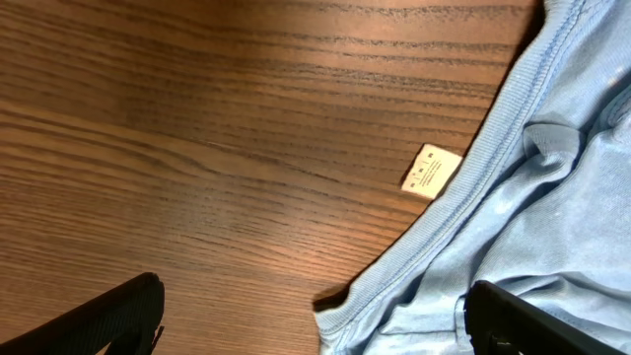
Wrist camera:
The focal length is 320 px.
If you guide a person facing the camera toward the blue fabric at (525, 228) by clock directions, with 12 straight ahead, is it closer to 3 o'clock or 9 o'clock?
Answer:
9 o'clock
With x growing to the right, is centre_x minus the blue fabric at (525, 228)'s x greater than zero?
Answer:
no
